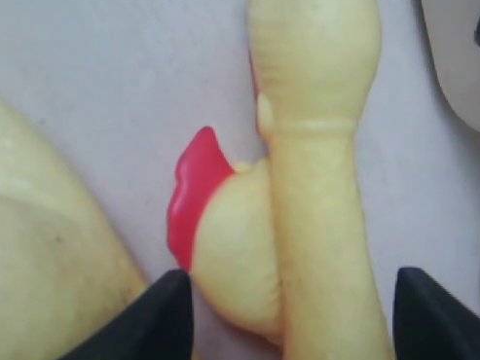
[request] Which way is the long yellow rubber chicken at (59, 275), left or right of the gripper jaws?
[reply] Pretty sure it's left.
